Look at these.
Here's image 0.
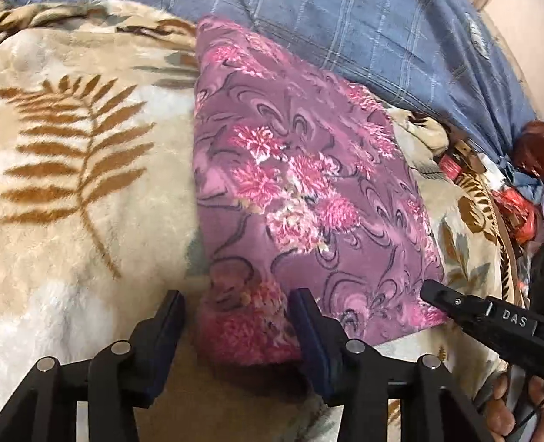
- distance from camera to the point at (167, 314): 9.0 cm
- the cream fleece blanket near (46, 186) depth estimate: 10.6 cm
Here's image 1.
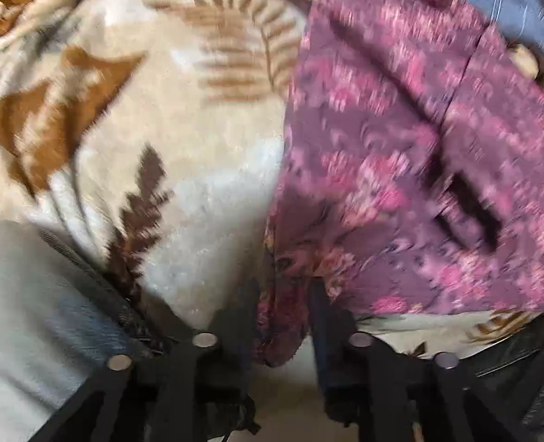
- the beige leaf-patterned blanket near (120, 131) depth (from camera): 15.3 cm
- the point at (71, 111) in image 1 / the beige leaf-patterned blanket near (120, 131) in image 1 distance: 4.2 cm
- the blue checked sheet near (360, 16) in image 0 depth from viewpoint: 35.6 cm
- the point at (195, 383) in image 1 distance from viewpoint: 6.5 cm
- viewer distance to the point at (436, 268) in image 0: 19.8 cm
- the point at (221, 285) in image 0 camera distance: 9.6 cm
